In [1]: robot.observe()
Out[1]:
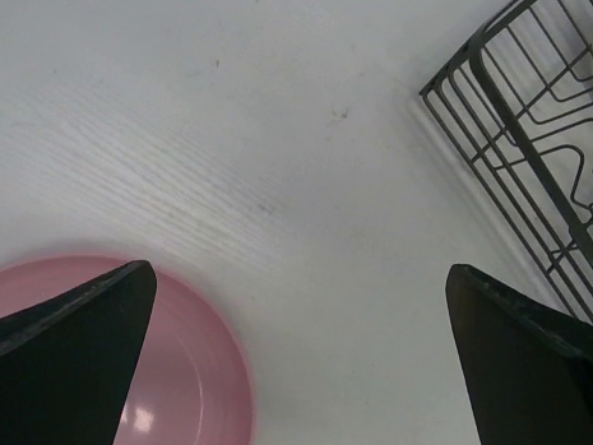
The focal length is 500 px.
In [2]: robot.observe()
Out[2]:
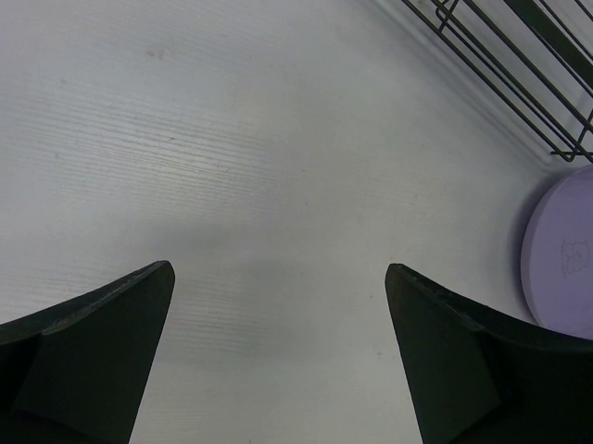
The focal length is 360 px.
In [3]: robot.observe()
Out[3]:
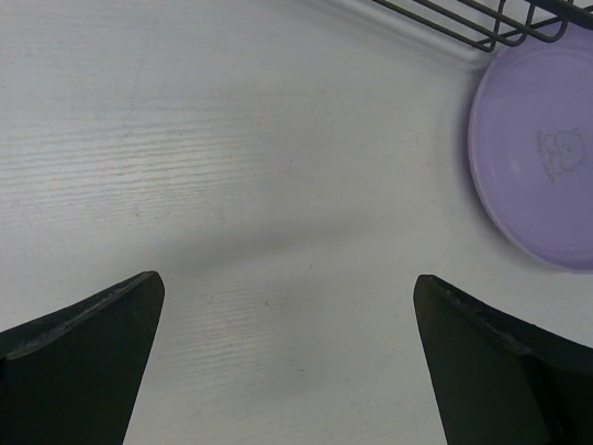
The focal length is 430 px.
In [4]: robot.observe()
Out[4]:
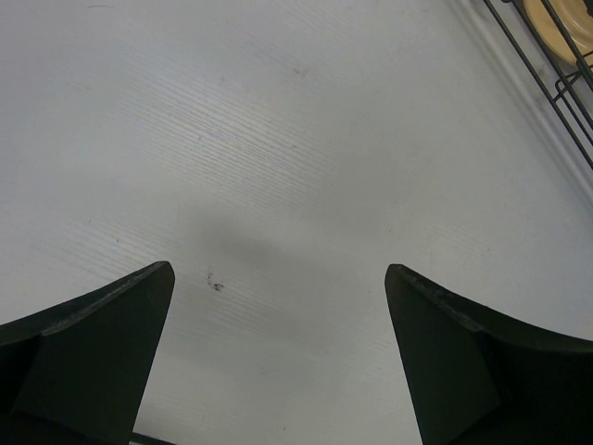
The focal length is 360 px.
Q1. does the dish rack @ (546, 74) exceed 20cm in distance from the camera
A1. Yes.

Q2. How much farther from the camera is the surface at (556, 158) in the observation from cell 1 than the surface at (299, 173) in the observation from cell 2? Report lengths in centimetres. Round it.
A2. 11

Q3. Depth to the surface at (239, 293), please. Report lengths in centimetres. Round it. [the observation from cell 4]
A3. 30

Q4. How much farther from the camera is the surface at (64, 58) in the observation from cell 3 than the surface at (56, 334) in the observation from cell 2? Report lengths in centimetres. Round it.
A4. 18

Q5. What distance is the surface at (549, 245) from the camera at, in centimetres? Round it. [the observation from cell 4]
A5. 35

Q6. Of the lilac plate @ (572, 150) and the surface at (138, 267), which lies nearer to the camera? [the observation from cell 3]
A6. surface at (138, 267)

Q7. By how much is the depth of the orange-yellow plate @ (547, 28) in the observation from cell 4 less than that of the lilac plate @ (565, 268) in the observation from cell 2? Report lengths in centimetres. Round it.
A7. 8

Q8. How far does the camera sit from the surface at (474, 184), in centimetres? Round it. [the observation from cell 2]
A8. 34

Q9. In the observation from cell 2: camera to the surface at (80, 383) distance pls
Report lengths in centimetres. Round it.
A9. 9

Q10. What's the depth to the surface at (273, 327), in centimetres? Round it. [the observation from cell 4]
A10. 30

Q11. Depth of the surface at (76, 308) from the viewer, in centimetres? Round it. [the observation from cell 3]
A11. 11

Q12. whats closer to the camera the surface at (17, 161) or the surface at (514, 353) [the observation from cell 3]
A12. surface at (514, 353)

